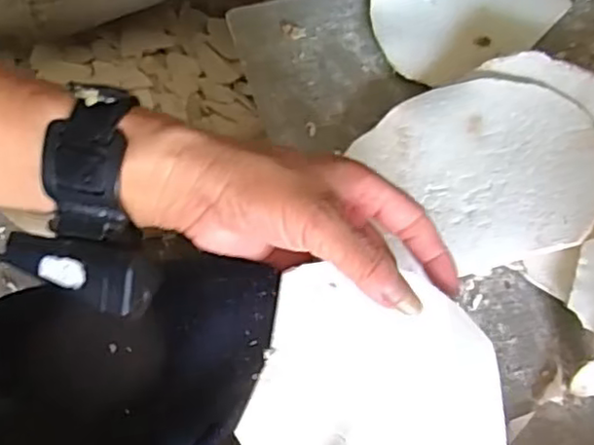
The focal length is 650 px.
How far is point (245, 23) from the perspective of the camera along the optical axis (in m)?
0.520

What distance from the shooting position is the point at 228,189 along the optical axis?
0.285 m

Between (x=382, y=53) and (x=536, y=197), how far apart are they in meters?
0.167

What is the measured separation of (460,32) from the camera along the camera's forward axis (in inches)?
19.96

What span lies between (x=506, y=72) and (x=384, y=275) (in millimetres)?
233

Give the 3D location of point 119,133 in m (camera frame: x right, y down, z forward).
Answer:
(-0.078, -0.038, 0.287)

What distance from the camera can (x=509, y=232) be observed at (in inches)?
16.20

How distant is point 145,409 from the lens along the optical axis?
1.368 ft

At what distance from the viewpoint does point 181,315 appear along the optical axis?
452 millimetres

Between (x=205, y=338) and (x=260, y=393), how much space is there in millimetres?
162

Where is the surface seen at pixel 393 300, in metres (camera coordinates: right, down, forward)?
(0.044, 0.036, 0.295)

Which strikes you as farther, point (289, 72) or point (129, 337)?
point (289, 72)

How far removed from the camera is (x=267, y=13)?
52.7cm

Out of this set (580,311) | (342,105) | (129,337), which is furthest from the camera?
(342,105)

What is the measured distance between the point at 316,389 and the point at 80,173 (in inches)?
5.67

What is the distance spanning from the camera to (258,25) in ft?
1.702

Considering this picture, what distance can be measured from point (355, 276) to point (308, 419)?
70 millimetres

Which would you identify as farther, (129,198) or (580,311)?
(580,311)

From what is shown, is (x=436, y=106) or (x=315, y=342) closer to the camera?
(x=315, y=342)

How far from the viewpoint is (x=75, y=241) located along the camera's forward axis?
0.304m

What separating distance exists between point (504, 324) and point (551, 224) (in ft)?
0.223

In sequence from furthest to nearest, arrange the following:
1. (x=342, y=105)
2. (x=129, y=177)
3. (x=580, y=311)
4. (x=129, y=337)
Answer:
(x=342, y=105)
(x=129, y=337)
(x=580, y=311)
(x=129, y=177)

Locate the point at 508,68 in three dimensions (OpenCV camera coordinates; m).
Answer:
(0.145, -0.104, 0.461)
